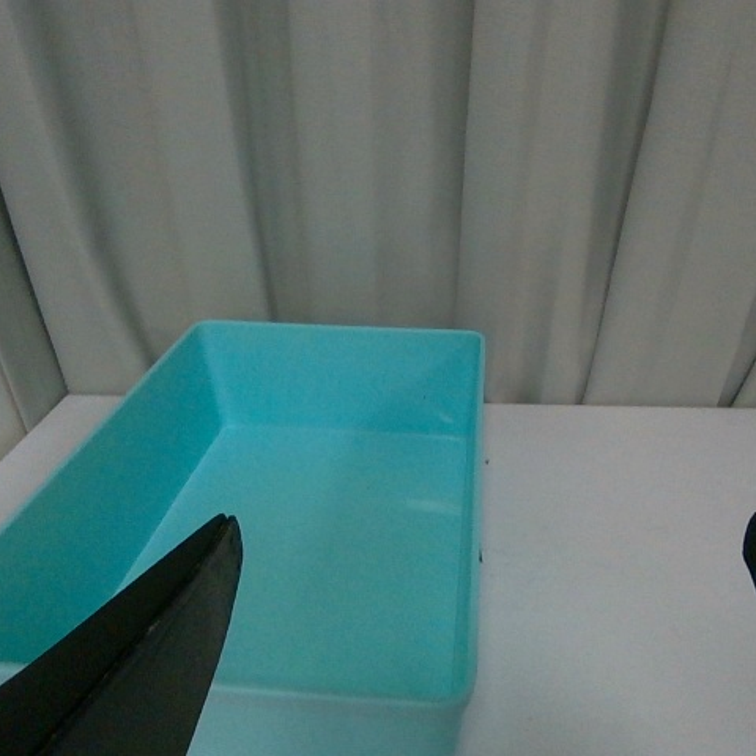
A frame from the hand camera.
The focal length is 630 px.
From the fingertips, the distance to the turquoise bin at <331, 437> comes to 43.5 centimeters.
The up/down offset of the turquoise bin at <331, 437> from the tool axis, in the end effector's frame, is 23.0 centimeters down.
